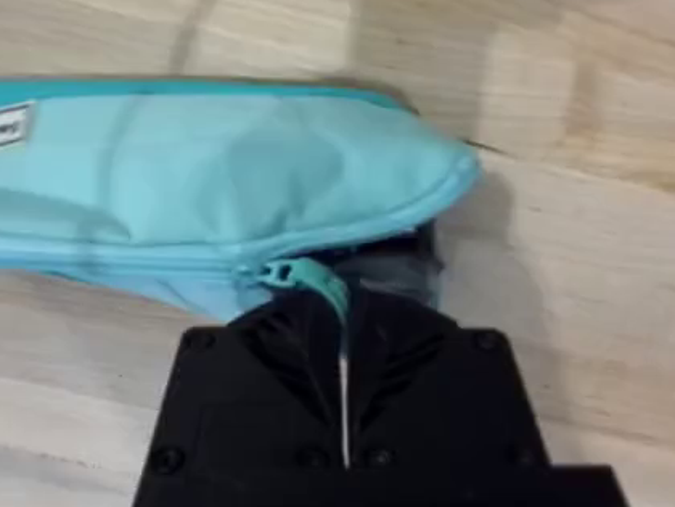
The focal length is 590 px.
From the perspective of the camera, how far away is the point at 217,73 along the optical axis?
262 mm

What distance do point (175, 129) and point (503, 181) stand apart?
0.494ft

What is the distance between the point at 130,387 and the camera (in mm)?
318

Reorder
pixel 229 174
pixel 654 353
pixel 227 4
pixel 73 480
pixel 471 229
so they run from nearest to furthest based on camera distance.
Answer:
pixel 229 174 → pixel 227 4 → pixel 471 229 → pixel 654 353 → pixel 73 480

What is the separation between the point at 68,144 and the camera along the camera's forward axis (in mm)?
217

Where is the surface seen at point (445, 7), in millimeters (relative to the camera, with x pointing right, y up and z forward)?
(46, 106, 252)

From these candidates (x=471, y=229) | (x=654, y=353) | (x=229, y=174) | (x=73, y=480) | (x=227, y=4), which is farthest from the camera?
(x=73, y=480)

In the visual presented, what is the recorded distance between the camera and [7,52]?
0.853 feet

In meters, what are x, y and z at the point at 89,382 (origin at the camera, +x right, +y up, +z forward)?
(-0.134, -0.069, 0.317)

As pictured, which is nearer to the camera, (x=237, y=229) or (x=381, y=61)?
(x=237, y=229)

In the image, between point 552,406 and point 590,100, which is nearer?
point 590,100

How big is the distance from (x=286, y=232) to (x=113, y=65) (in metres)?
0.122

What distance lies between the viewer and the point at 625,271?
0.291m

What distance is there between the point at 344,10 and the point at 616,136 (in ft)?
0.445

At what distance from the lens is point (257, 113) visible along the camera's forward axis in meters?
0.223

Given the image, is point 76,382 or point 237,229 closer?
point 237,229

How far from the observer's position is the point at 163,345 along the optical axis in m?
0.309

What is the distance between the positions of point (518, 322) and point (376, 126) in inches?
5.45

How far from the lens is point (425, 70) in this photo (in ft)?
0.854

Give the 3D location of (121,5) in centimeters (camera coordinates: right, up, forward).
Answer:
(-9.3, 10.7, 25.3)

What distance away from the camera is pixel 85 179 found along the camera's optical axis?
210mm

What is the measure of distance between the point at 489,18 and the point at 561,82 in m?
0.044

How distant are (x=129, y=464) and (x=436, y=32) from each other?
28.2cm
